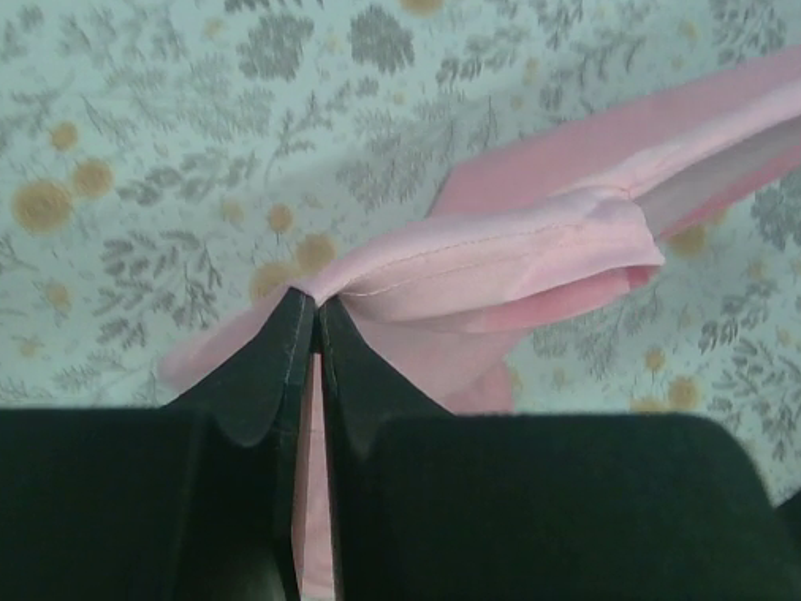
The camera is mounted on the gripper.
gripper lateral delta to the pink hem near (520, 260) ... Right: 0.05 m.
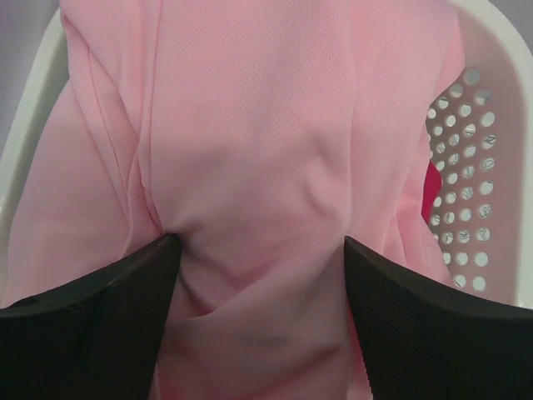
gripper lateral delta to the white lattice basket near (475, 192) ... Right: 0.11 m.
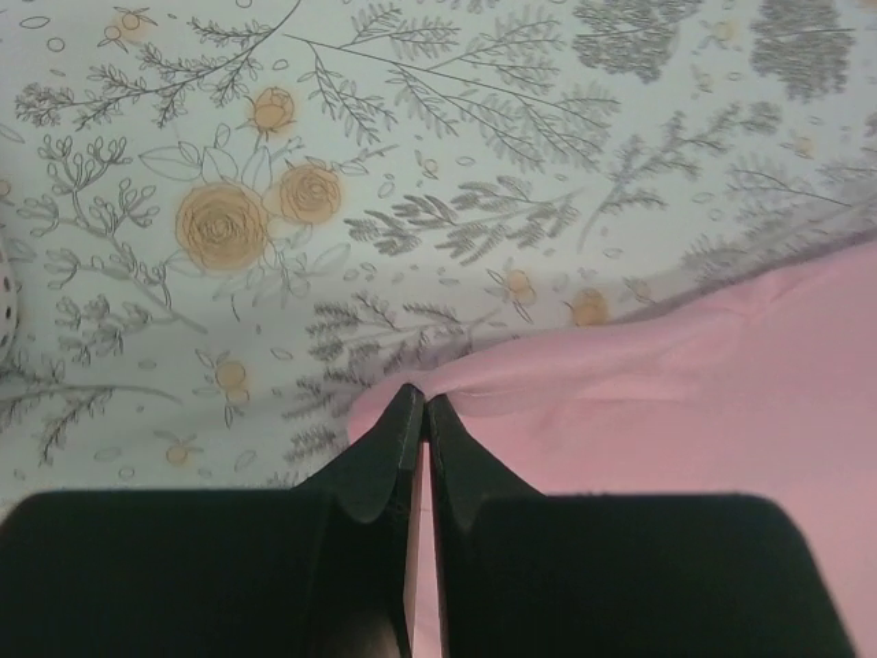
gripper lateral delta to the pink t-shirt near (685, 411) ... Right: 0.14 m.
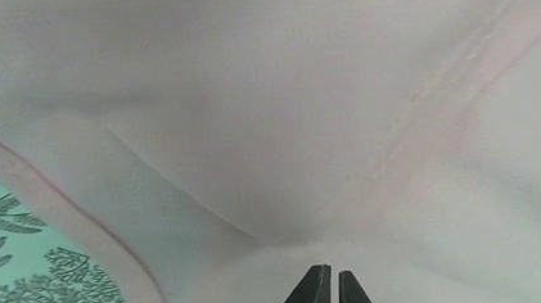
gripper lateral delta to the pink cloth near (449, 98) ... Right: 0.03 m.
